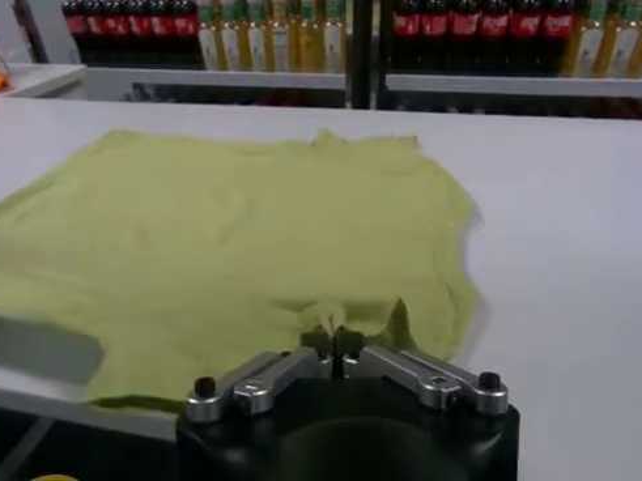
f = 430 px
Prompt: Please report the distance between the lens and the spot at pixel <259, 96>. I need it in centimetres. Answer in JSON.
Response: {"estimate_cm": 140.6}

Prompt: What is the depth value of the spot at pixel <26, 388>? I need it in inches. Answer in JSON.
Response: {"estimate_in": 11.4}

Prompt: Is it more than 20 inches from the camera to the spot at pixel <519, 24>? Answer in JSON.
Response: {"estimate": true}

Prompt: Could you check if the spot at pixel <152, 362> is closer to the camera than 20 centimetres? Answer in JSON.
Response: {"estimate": false}

